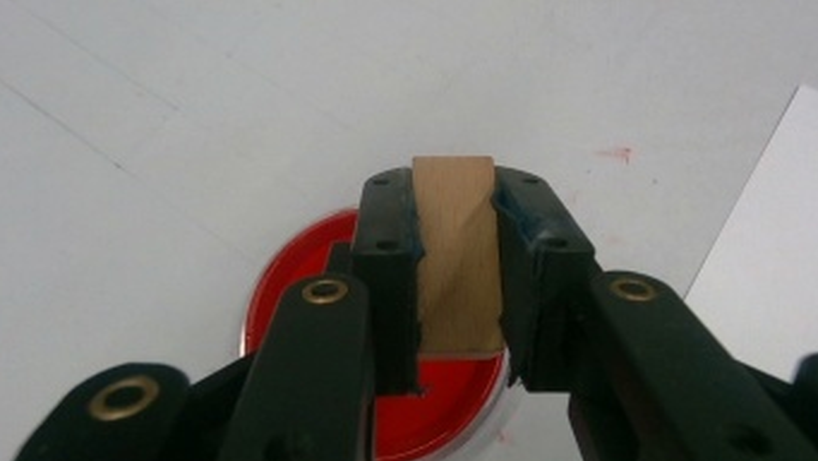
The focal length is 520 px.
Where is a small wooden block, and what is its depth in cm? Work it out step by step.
Position in the image: (454, 248)
Edges: (452, 157), (463, 359)
Size in the image = √((463 − 452)² + (359 − 157)²) = 202 px
Actual size ≈ 4.0 cm
Distance from the camera = focal length × actual size ÷ size in the image = 520 × 4.0 ÷ 202 = 10.3 cm
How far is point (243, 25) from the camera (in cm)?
20.9
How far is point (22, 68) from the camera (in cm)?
20.9
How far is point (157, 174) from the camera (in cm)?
18.7
